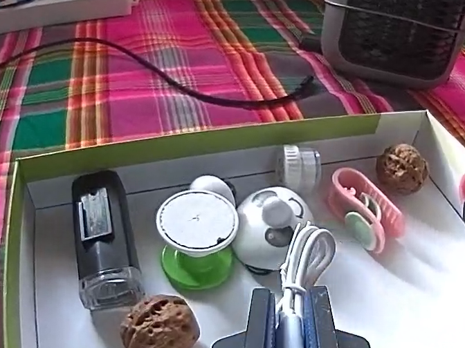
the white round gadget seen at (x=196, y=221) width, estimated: 3.3 cm
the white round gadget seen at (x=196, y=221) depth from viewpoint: 17.0 cm
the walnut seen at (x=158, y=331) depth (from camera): 14.1 cm
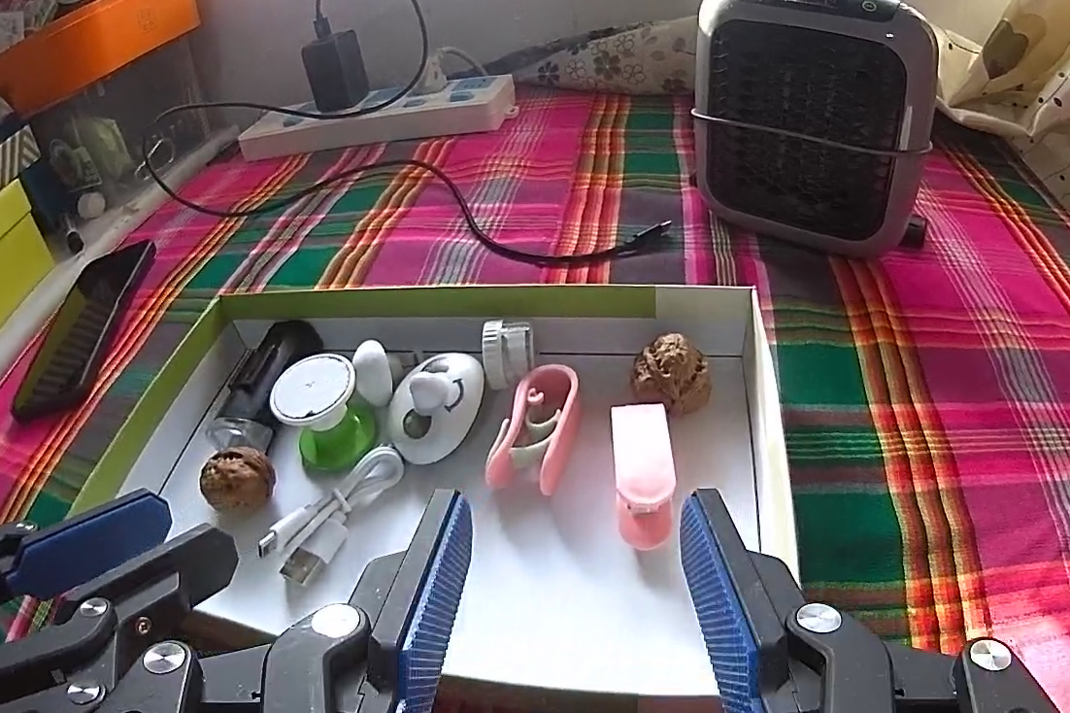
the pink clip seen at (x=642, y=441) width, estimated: 1.7 cm
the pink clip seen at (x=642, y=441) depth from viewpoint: 18.1 cm
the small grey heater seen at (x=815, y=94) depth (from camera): 23.3 cm
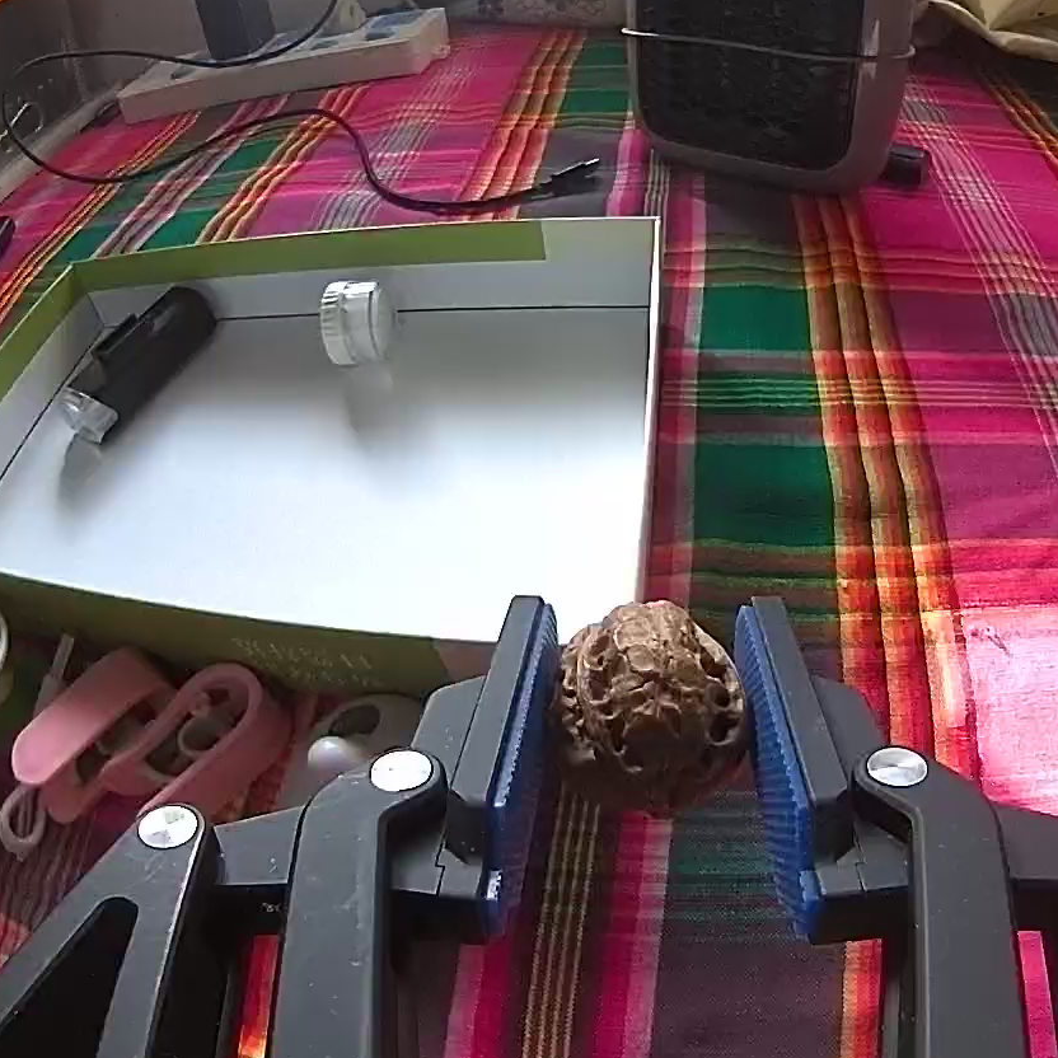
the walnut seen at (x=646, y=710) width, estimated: 2.6 cm
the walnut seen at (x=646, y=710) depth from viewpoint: 9.7 cm
